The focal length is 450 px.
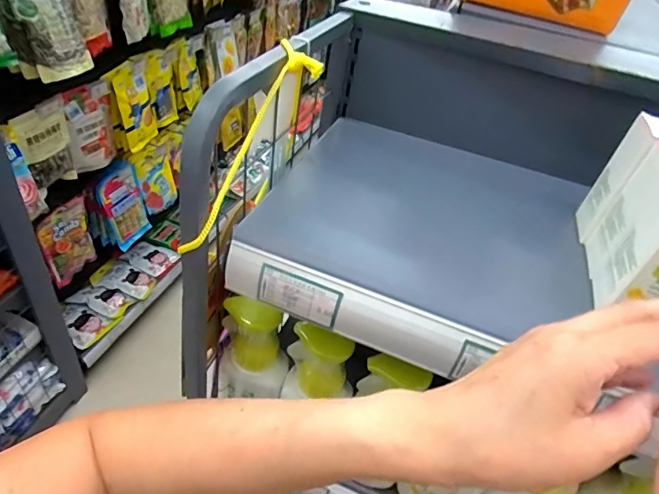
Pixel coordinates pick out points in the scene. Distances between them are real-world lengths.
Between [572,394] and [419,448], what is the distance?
0.230ft

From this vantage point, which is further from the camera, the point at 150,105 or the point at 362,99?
the point at 150,105

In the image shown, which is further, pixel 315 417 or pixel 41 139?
pixel 41 139

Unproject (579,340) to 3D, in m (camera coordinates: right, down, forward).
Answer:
(0.111, 0.042, 0.212)

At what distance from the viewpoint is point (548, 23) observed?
0.53m

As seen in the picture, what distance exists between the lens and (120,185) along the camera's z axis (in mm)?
1445

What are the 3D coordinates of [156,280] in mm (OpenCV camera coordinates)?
(-629, 123, 1608)

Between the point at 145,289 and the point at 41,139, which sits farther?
the point at 145,289

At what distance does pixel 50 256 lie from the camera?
130.2 centimetres

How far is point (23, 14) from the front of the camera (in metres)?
1.01

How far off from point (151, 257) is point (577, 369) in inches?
66.94

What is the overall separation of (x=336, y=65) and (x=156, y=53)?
114.8cm

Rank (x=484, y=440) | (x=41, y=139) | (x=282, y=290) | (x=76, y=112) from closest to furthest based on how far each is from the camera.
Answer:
(x=484, y=440) < (x=282, y=290) < (x=41, y=139) < (x=76, y=112)

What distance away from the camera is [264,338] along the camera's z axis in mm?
455

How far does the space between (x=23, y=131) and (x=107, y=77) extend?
0.30 m

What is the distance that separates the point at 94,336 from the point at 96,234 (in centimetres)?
35.2

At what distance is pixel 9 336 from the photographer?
111.5cm

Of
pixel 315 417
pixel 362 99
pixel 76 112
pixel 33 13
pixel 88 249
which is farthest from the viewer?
pixel 88 249

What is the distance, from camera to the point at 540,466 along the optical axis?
0.658 ft

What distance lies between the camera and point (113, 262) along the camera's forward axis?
1.67 meters

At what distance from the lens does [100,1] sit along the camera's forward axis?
3.940 feet

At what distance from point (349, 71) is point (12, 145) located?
0.91 metres

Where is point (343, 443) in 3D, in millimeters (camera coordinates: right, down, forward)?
(6, 98, 228)
